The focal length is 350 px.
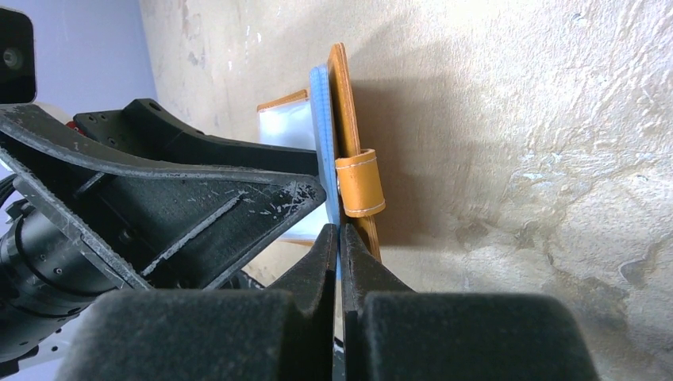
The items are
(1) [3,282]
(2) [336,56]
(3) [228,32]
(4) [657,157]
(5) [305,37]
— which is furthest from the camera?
(3) [228,32]

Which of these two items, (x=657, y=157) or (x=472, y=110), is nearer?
(x=657, y=157)

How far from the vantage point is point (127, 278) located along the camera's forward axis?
0.432ft

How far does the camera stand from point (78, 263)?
0.162 meters

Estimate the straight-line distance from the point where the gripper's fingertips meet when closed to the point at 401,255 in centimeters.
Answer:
4.9

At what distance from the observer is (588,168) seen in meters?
0.105

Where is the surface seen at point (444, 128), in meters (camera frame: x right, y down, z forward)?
(0.043, -0.029, 0.145)

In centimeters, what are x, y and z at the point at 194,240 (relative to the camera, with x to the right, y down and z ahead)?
(-6.2, 1.9, 14.4)

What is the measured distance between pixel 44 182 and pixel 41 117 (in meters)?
0.027

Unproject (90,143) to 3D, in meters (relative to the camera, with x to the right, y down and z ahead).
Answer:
(-0.098, -0.021, 0.133)

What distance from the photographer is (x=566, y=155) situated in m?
0.109

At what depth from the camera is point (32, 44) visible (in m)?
0.169

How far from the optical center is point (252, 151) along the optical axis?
0.668 ft

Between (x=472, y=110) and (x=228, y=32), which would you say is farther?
(x=228, y=32)

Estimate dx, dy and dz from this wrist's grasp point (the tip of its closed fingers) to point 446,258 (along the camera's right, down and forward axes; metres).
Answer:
(0.049, 0.013, 0.008)

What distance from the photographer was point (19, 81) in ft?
0.542

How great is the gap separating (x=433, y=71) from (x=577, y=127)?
6.0 cm

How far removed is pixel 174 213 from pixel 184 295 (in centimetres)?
12.1

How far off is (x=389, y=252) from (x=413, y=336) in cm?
15.9

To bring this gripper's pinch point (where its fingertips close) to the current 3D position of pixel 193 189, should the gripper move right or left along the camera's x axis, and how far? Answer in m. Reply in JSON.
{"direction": "left", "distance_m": 0.060}

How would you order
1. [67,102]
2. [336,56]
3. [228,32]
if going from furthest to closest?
[67,102]
[228,32]
[336,56]

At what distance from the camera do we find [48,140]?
121 mm

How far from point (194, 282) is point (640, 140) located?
0.163 metres

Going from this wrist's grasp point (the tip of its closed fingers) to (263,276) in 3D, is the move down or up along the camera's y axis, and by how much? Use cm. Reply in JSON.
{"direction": "down", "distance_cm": 6.9}

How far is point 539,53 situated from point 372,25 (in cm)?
8.3

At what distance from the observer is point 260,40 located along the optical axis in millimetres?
262

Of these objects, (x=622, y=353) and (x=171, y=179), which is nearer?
(x=622, y=353)
